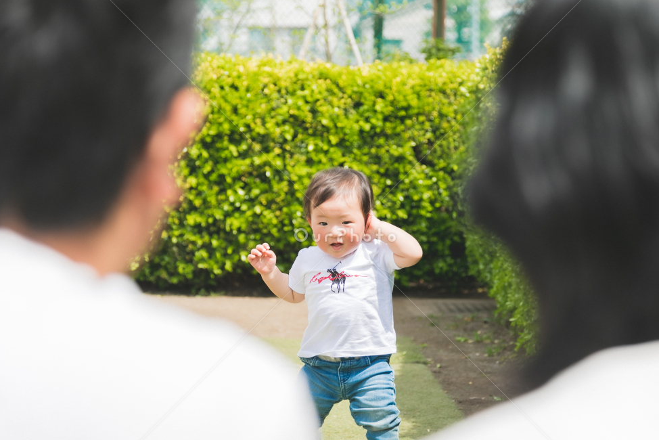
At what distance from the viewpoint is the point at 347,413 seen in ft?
12.2

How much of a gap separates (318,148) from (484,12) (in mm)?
4006

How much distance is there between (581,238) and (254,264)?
2.14m

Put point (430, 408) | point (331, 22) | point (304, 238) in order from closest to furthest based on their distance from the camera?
point (430, 408)
point (304, 238)
point (331, 22)

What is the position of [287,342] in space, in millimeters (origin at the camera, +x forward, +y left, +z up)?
(5105, 342, -991)

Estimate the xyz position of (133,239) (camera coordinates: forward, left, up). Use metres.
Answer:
(0.88, 0.27, -0.03)

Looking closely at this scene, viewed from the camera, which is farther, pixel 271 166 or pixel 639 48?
pixel 271 166

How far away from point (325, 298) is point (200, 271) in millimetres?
4165

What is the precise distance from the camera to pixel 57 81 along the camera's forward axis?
0.78m

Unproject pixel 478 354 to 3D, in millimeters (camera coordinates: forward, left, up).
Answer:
(4938, -1180, -1063)

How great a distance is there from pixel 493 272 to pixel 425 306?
4.23ft

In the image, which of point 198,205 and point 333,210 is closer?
point 333,210

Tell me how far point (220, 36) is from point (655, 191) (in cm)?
911

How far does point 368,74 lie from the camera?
6.35 metres

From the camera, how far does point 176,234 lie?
6.38 m

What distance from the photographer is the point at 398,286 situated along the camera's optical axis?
676cm

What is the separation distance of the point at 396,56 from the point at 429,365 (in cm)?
464

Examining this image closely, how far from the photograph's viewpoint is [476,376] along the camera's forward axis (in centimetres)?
445

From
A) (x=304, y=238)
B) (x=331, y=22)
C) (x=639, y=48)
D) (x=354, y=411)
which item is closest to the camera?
(x=639, y=48)

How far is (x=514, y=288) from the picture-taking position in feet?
14.7

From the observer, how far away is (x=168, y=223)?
20.6ft

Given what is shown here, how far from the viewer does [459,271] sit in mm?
6674

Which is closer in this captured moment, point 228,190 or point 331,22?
point 228,190
